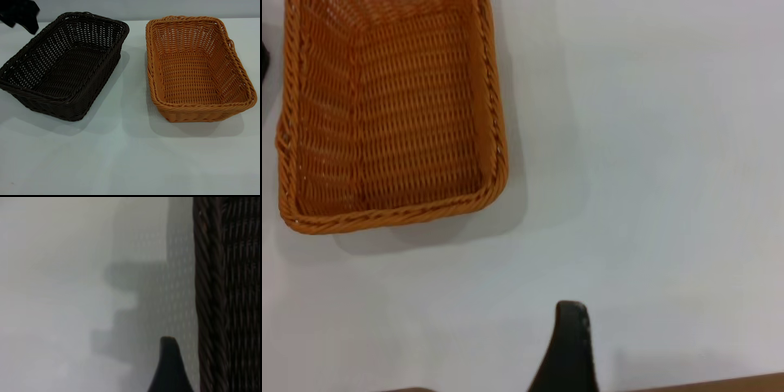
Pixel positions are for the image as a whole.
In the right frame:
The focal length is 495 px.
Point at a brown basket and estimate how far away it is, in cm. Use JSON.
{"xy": [384, 114], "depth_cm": 52.9}
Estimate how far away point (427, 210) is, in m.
0.40
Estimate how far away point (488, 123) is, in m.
0.42
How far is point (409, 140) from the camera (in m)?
0.51
